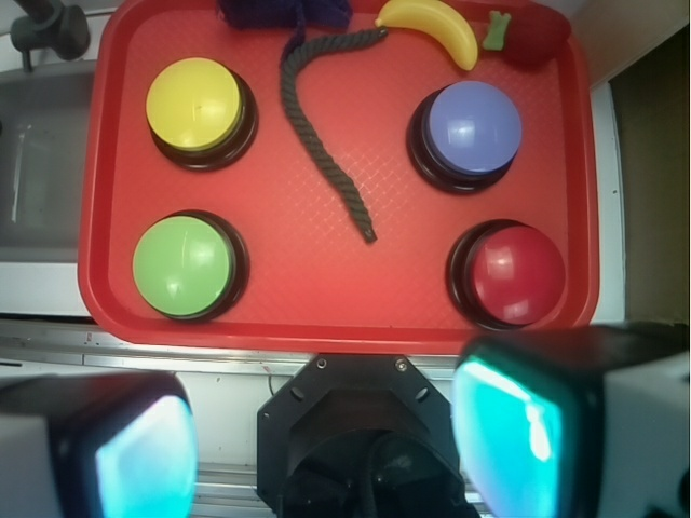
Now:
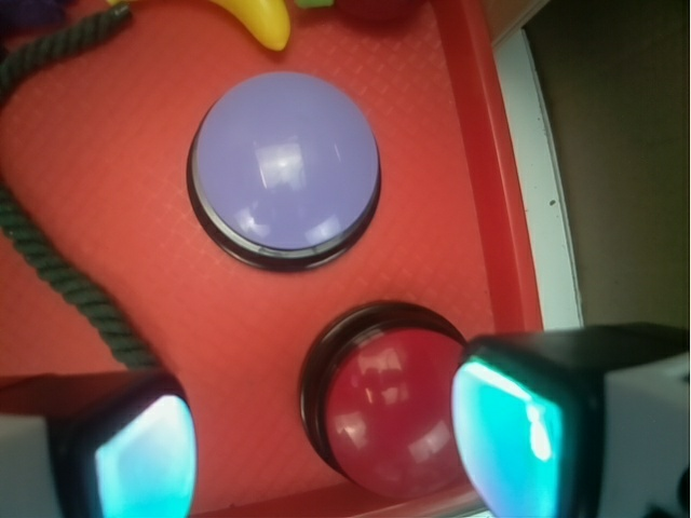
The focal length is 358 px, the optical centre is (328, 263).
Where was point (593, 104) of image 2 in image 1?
[647, 132]
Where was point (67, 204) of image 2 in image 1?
[337, 131]
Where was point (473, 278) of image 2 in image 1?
[558, 224]
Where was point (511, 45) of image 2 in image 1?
[600, 91]
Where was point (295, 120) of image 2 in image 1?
[482, 106]
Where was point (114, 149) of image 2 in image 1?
[368, 107]
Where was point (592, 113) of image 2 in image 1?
[646, 138]
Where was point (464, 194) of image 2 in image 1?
[560, 172]
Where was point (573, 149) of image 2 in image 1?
[632, 160]
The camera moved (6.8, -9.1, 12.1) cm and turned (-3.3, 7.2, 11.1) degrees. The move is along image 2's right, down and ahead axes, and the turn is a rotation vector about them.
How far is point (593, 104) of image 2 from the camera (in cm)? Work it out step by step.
Same point in image 1: (647, 132)
Lens distortion: too large to triangulate
Depth ~ 17.9 cm
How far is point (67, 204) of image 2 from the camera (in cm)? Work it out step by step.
Same point in image 1: (337, 131)
Lens distortion: too large to triangulate
Depth ~ 15.4 cm
